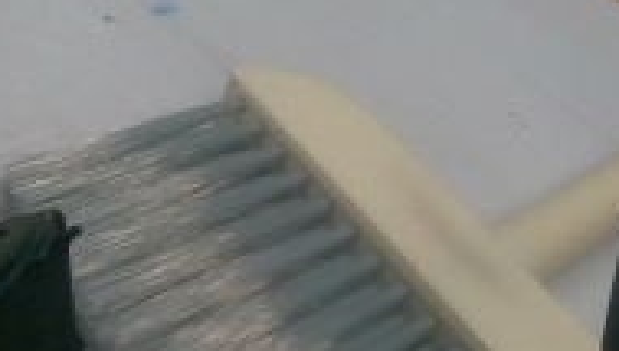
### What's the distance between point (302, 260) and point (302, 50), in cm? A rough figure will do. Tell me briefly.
Roughly 11 cm.

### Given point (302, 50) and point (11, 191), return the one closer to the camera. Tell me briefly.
Point (11, 191) is closer to the camera.

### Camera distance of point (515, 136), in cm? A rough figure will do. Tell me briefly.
I'd estimate 27 cm.

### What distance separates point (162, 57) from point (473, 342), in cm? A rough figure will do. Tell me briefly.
Best guess: 13 cm.

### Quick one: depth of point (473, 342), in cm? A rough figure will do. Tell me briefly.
Looks like 16 cm.

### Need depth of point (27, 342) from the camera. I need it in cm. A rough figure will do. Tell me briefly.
I'd estimate 8 cm.

